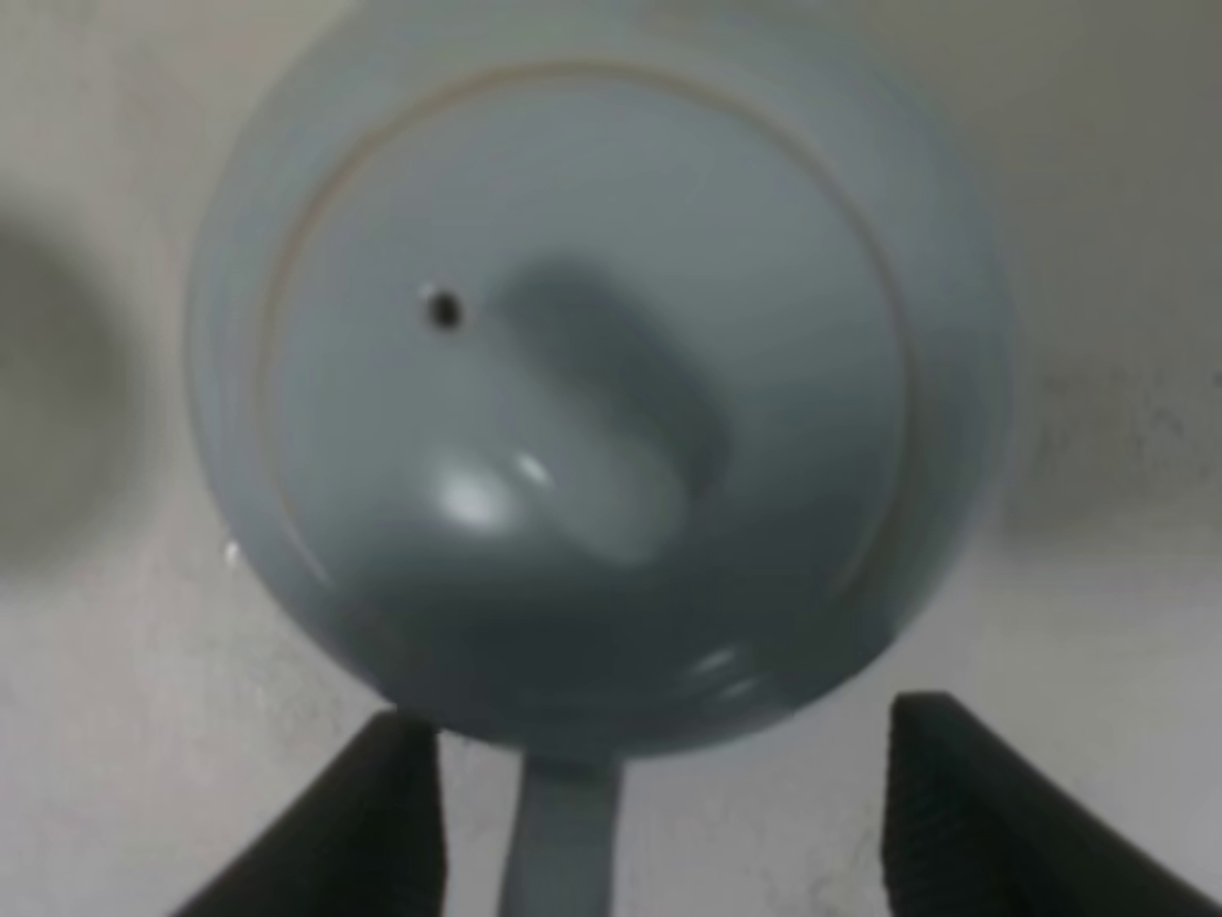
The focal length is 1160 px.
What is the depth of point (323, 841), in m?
0.090
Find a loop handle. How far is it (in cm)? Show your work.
Pixel: (560, 841)
Opposite edges: (512, 834), (613, 842)
Apparent span = sqrt((613 - 512)^2 + (842 - 834)^2) = 101 px
Real span ≈ 1.5 cm
Distance from the camera = focal length * real span / apparent span = 1160 * 1.5 / 101 = 17.2 cm
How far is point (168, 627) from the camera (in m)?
0.169
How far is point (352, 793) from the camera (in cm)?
9.7
